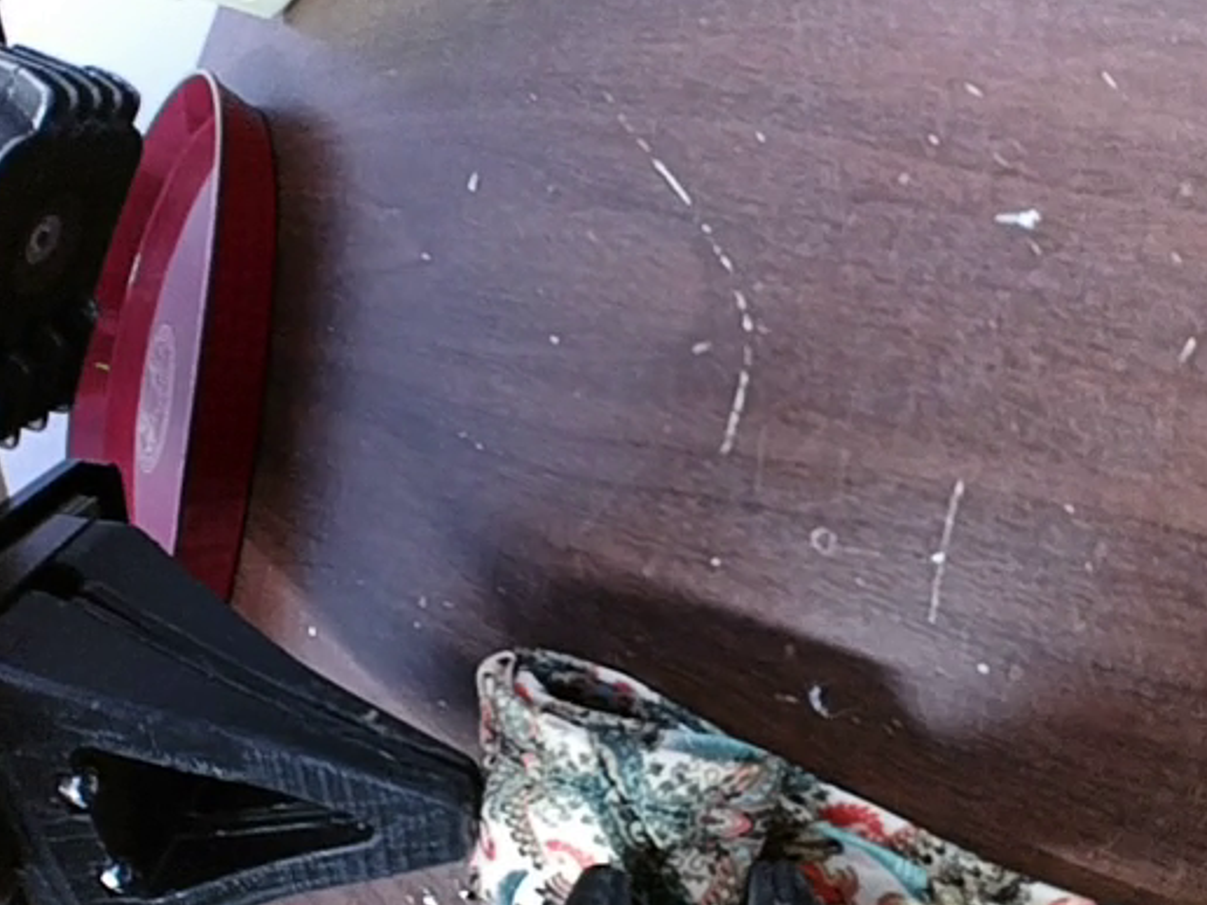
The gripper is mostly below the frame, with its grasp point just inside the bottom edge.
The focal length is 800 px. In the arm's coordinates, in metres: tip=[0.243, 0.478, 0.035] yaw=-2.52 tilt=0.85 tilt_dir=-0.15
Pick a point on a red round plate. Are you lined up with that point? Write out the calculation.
Red round plate: pixel (167, 408)
Where the gripper would land if lowered vertically: (688, 898)
Error right in the image: about -0.297 m
Error up in the image: about 0.117 m
Image right, in the arm's axes = (cos(yaw), sin(yaw)) = (cos(-2.52), sin(-2.52)) = (-0.813, -0.582)
Image up, in the arm's axes = (-sin(yaw), cos(yaw)) = (0.582, -0.813)
Move = error right * image right + error up * image up = -0.297 * (-0.813, -0.582) + 0.117 * (0.582, -0.813) = (0.310, 0.078) m
Goal = tip + move = (0.243, 0.478) + (0.310, 0.078) = (0.553, 0.556) m
Distance to move = sqrt(0.310^2 + 0.078^2) = 0.320 m
Lined up (within 0.02 m)? 0.320 >= 0.02, so no
